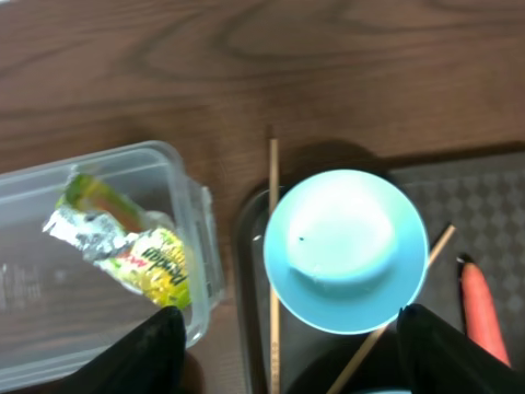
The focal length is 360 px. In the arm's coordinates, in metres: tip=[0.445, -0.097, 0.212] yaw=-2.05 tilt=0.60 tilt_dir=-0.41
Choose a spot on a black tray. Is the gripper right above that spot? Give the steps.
Black tray: pixel (512, 197)
Spot straight below the gripper: (302, 274)
Gap right in the image ≈ 0.181 m
Gap up in the image ≈ 0.066 m
Image right, in the arm's axes = (cos(yaw), sin(yaw)) = (cos(-2.05), sin(-2.05)) = (-0.461, -0.887)
Image up, in the arm's axes = (-sin(yaw), cos(yaw)) = (0.887, -0.461)
Move = gap right * image right + gap up * image up = 0.181 * (-0.461, -0.887) + 0.066 * (0.887, -0.461) = (-0.025, -0.191) m
Goal = tip + move = (0.445, -0.097) + (-0.025, -0.191) = (0.420, -0.288) m
Length of the move = sqrt((-0.025)^2 + (-0.191)^2) = 0.193 m
Lined up (within 0.02 m)? 0.193 >= 0.02, so no
